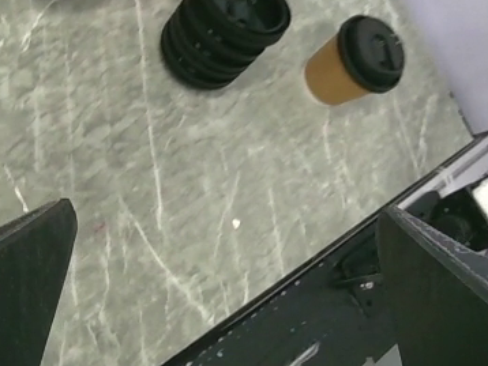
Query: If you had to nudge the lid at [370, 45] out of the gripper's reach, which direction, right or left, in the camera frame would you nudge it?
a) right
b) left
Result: a
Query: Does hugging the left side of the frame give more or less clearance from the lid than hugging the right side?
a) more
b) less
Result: a
